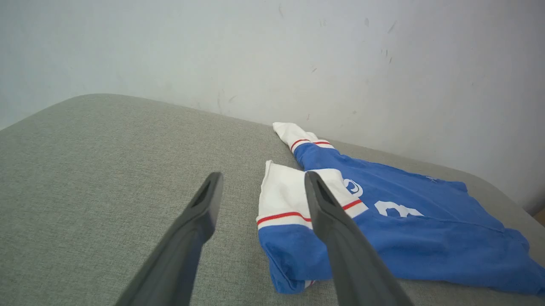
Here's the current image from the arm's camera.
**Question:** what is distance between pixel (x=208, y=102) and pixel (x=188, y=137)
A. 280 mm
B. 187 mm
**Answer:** A.

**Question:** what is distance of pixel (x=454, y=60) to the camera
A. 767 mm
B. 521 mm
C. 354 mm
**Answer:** B.

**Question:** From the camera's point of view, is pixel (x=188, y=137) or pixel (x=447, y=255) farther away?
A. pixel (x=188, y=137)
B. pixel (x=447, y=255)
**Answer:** A.

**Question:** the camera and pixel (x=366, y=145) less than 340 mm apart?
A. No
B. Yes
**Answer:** A.

